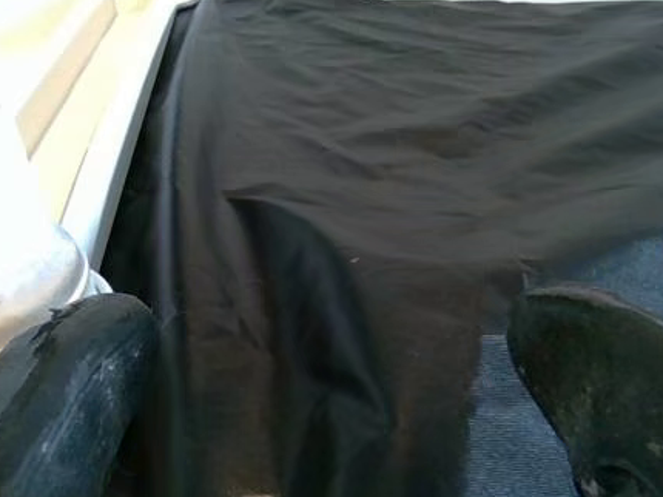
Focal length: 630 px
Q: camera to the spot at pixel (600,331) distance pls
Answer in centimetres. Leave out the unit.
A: 8.3
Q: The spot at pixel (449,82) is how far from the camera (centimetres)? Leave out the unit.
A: 41.5
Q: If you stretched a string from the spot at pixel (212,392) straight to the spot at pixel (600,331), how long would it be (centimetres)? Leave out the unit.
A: 10.7
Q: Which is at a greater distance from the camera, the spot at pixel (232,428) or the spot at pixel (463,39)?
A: spot at pixel (463,39)
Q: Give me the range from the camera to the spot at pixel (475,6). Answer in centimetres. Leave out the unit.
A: 56.8
